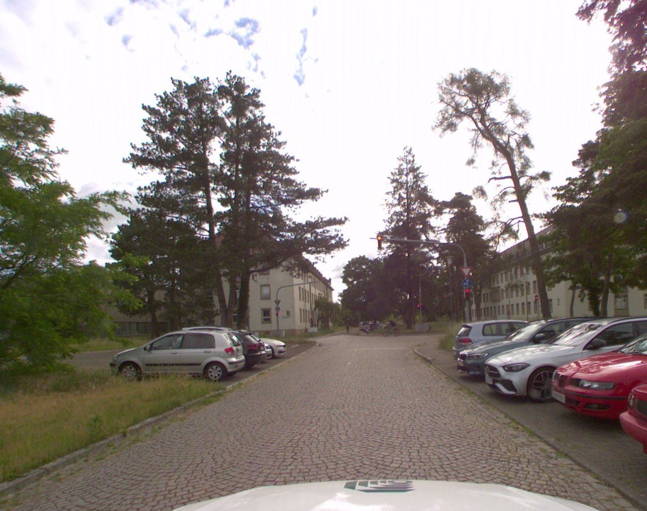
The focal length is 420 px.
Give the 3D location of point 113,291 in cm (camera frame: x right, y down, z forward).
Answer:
(-569, 106, 1229)

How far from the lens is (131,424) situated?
6.94m

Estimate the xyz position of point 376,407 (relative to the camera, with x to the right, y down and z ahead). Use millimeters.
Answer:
(945, 2655, 7084)

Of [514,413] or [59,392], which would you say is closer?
[514,413]

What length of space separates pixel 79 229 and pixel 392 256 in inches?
1807

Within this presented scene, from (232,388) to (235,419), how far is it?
15.4ft

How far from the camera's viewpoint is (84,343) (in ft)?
40.2

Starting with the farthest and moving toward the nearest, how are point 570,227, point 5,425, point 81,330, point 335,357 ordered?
1. point 335,357
2. point 570,227
3. point 81,330
4. point 5,425

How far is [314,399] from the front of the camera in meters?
8.23

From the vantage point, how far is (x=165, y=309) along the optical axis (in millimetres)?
53914

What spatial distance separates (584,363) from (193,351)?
10.3 metres

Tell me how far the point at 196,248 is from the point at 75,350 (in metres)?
20.6

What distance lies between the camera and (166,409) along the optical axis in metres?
8.09

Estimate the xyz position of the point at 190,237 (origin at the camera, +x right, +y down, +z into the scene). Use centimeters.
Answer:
(-1036, -120, 3559)

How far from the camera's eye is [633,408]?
365 cm

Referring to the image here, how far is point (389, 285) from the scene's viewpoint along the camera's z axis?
184 feet

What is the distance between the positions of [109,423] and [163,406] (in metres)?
1.54

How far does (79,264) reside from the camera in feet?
48.0

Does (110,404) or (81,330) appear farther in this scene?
(81,330)

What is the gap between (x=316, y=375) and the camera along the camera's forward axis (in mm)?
12317

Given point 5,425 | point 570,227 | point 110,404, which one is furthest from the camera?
point 570,227

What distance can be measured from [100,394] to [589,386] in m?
10.3
